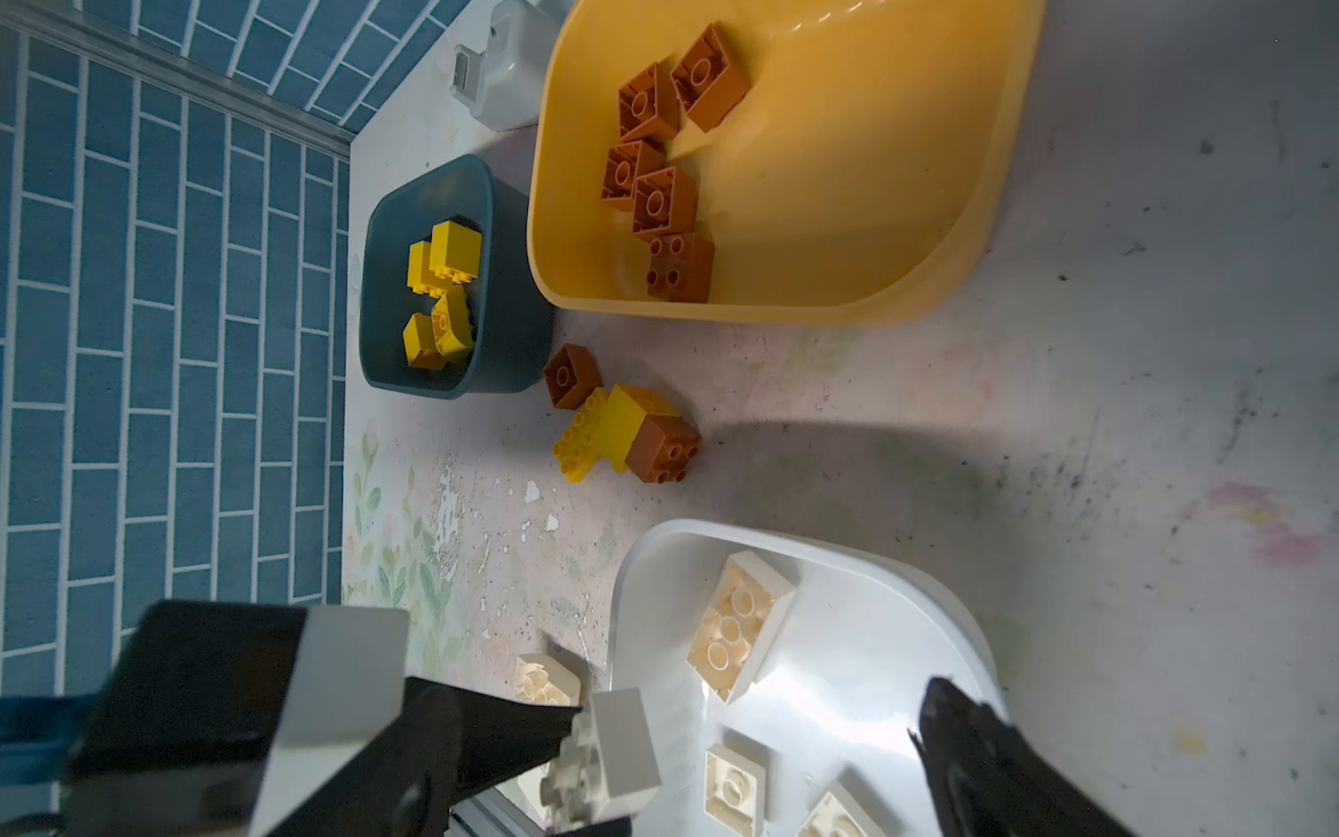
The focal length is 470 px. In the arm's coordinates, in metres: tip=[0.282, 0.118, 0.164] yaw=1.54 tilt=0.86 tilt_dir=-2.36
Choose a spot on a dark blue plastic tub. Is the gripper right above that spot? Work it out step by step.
Dark blue plastic tub: at (457, 193)
Spot straight below the gripper: (894, 580)
Offset right in the image ≈ -0.325 m
Offset up in the image ≈ 0.269 m
Image right, in the arm's axes = (cos(yaw), sin(yaw)) = (cos(1.54), sin(1.54)) = (0.031, 1.000)
Image up, in the arm's axes = (-sin(yaw), cos(yaw)) = (-1.000, 0.031)
Move = offset right * image right + offset up * image up = -0.325 * (0.031, 1.000) + 0.269 * (-1.000, 0.031) = (-0.279, -0.317) m
New position = tip + move = (0.282, 0.118) + (-0.279, -0.317) = (0.003, -0.199) m
Length of the move = sqrt((-0.279)^2 + (-0.317)^2) = 0.422 m
Lined up (within 0.02 m)? 0.422 >= 0.02, so no
